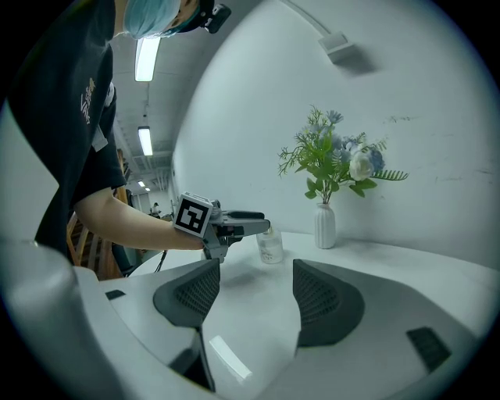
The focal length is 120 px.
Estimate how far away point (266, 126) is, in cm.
44.3
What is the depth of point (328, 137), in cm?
18.0
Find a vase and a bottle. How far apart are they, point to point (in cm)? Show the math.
Vase: at (325, 233), depth: about 28.4 cm
Bottle: at (269, 242), depth: about 30.4 cm
Gap in the image plane: about 15.3 cm
Depth gap = 30.4 - 28.4 = 2.0 cm
Straight-line distance = sqrt(gap in the image plane^2 + depth gap^2) = sqrt(15.3^2 + 2.0^2) = 15.4 cm
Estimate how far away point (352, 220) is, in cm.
28.6
